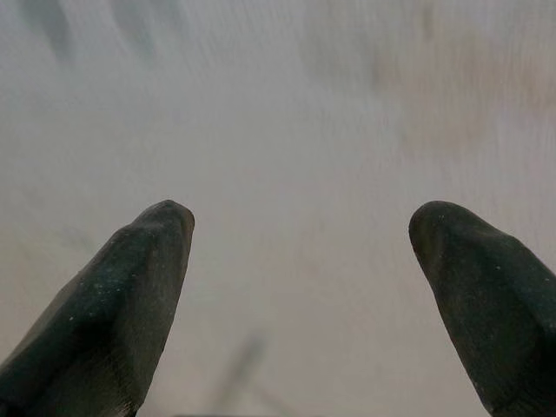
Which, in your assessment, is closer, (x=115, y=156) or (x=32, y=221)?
(x=115, y=156)

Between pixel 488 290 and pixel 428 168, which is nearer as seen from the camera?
pixel 488 290

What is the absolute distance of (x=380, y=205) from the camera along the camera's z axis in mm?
170

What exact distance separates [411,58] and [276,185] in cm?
8.4

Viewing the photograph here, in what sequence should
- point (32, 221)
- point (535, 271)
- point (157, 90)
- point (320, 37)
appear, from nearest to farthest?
point (535, 271) → point (320, 37) → point (157, 90) → point (32, 221)

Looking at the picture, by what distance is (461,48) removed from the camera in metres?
0.122

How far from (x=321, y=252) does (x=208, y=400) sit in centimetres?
24.6

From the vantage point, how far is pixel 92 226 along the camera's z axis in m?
0.238

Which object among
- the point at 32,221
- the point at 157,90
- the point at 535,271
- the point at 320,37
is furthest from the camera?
the point at 32,221

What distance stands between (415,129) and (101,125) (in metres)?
0.157

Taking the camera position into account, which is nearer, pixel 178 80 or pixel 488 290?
pixel 488 290

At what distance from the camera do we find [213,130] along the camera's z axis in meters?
0.171

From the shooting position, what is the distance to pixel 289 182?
17.7 centimetres

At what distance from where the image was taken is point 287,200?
183 mm

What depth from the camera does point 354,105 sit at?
14.5 centimetres

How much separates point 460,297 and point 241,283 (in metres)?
0.167

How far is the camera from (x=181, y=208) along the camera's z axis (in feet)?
0.324

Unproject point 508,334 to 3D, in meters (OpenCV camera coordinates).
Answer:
(0.042, 0.024, 0.063)

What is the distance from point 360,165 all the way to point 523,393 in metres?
0.112

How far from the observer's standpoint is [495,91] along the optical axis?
0.127 metres

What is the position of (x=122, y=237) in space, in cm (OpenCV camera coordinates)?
(-3.3, 0.8, 7.6)

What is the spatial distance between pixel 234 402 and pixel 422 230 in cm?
31.1

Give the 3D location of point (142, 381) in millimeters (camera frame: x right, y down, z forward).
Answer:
(-27, 37, 71)
